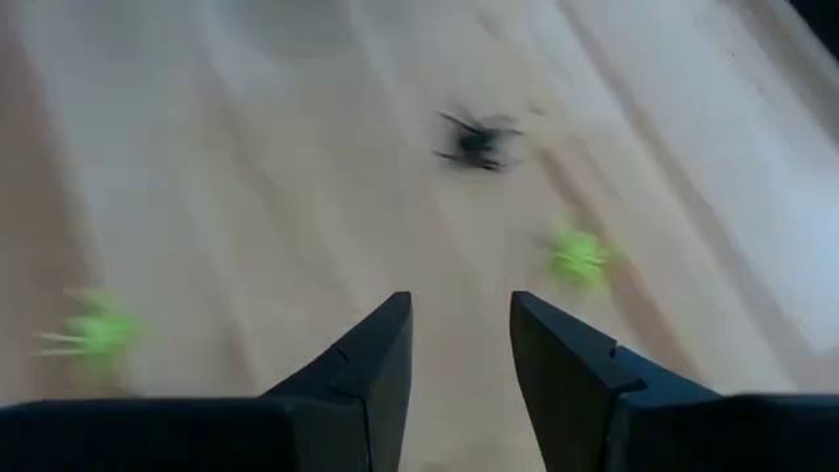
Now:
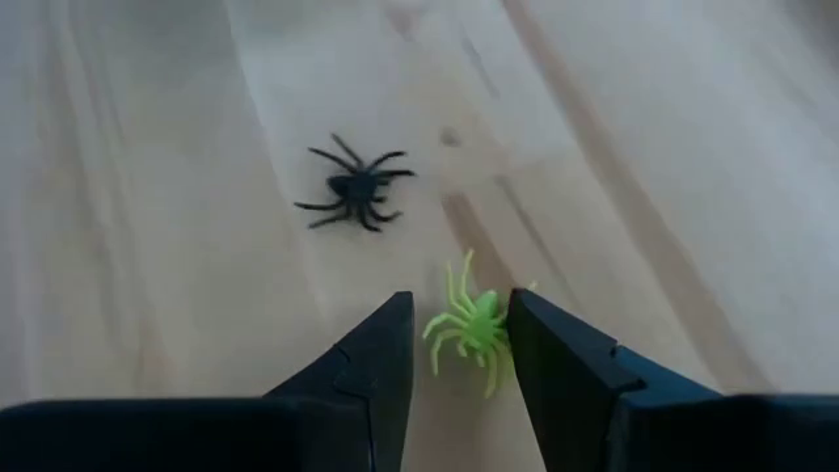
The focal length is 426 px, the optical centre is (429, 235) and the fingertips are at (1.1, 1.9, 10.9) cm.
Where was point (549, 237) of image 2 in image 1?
[615, 185]
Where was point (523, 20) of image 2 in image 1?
[578, 25]
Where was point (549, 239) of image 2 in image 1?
[615, 186]
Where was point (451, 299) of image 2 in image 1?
[556, 238]
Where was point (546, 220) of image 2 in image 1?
[611, 172]
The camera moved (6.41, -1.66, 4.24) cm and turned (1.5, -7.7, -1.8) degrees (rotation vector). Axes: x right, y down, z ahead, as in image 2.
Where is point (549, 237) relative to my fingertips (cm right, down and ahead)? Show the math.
Match in image 1: (615, 185)
Lens distortion: small
Without the rotation = (615, 185) rotated by (-1.5, 7.7, 1.8) degrees = (689, 200)
Disparity in x = 689 - 549 = 140 px
Pixels from centre = 689 - 429 = 260 px
Depth = (focal length * move right - pixels from centre * move ahead) / disparity = (426 * 6.41 - 260 * 4.24) / 140 = (2730.66 - 1102.4) / 140 = 1628.26 / 140 = 11.6 cm
Right of the camera = (x - centre x) * depth / focal length = (549 - 429) * 11.6 / 426 = 3.3 cm
Down from the camera = (y - centre y) * depth / focal length = (237 - 235) * 11.6 / 426 = 0.1 cm
From the fingertips = (right, down, depth) - fingertips = (3.3, 0.1, 11.6) - (1.1, 1.9, 10.9) = (2.2, -1.8, 0.7) cm
Would the fingertips close on that exact spot? maybe
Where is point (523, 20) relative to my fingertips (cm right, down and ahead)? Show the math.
Match in image 1: (578, 25)
Lens distortion: small
Without the rotation = (578, 25) rotated by (-1.5, 7.7, 1.8) degrees = (650, 33)
Disparity in x = 650 - 523 = 127 px
Pixels from centre = 650 - 429 = 221 px
Depth = (focal length * move right - pixels from centre * move ahead) / disparity = (426 * 6.41 - 221 * 4.24) / 127 = (2730.66 - 937.04) / 127 = 1793.62 / 127 = 14.1 cm
Right of the camera = (x - centre x) * depth / focal length = (523 - 429) * 14.1 / 426 = 3.1 cm
Down from the camera = (y - centre y) * depth / focal length = (20 - 235) * 14.1 / 426 = -7.1 cm
From the fingertips = (right, down, depth) - fingertips = (3.1, -7.1, 14.1) - (1.1, 1.9, 10.9) = (2.0, -9.0, 3.2) cm
Would the fingertips close on that exact spot? no
